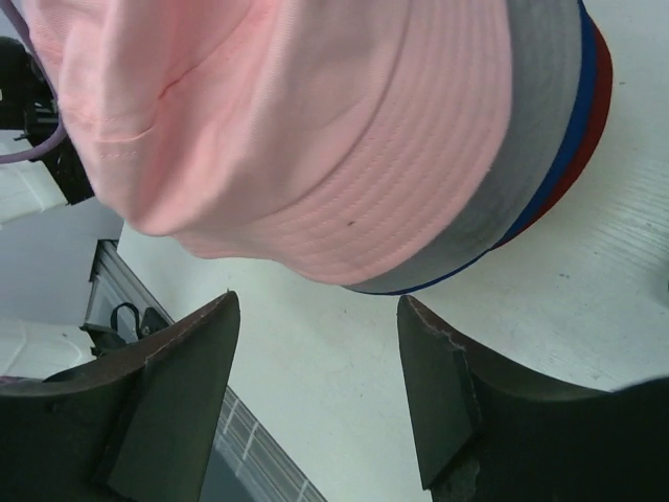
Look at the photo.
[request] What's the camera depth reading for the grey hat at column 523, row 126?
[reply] The image puts the grey hat at column 523, row 126 at a depth of 19.1 centimetres.
